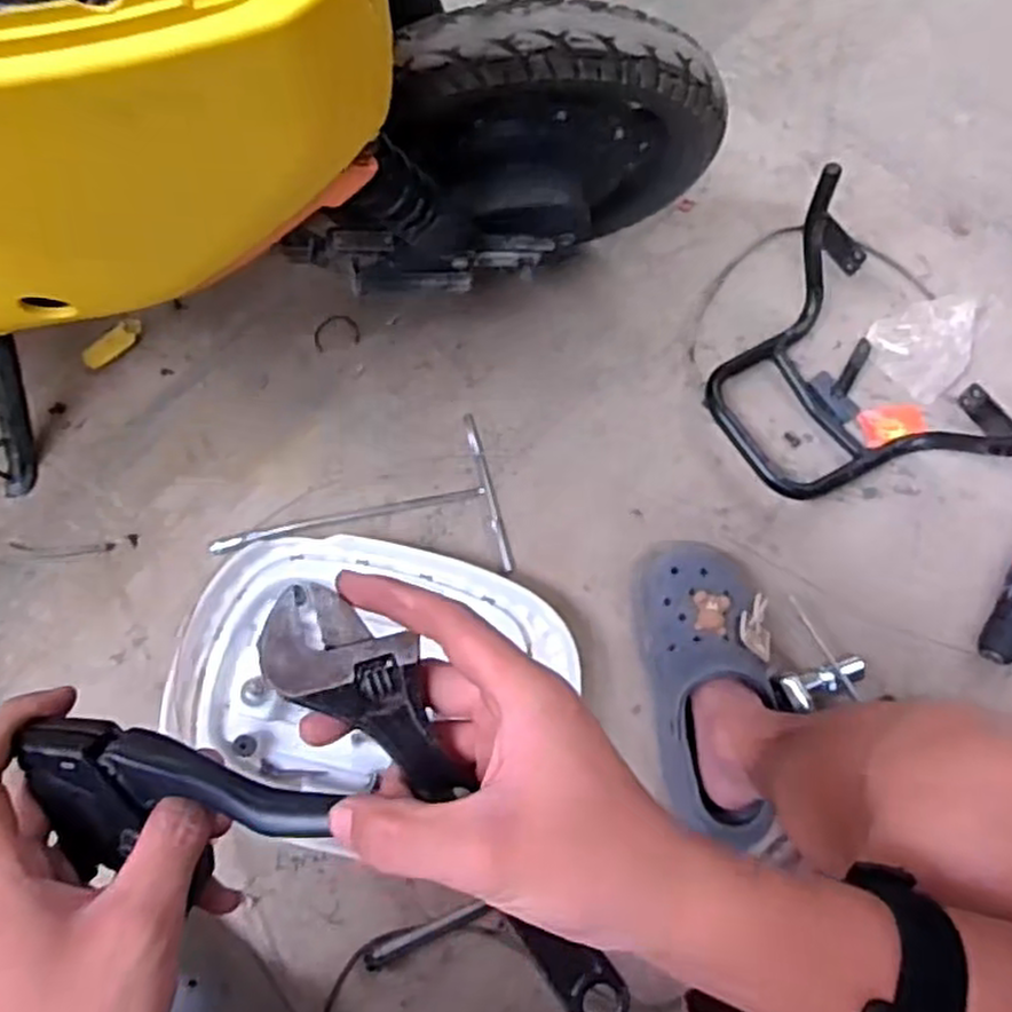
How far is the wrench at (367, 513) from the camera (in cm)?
83.7
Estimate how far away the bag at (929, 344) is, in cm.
94.3
